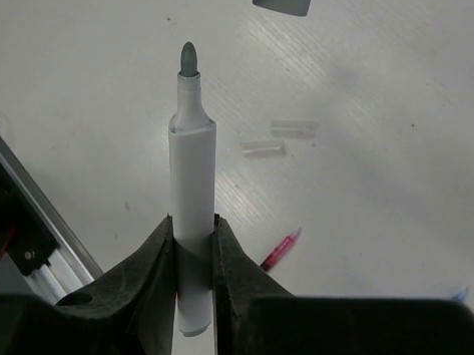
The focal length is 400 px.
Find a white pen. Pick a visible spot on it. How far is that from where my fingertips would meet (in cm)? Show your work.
Where the fingertips would meet: pixel (194, 227), depth ≈ 14.9 cm
White pen: pixel (192, 165), depth ≈ 10.5 cm
Forward = object depth - fingertip depth = 10.5 - 14.9 = -4.4 cm
Right of the fingertips ≈ 0.1 cm
Down from the fingertips ≈ -2.2 cm
Distance = sqrt(forward^2 + right^2 + down^2) = sqrt((-4.4)^2 + 0.1^2 + (-2.2)^2) = 4.9 cm
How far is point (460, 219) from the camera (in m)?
0.332
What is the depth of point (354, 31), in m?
0.363
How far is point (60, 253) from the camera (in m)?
0.500
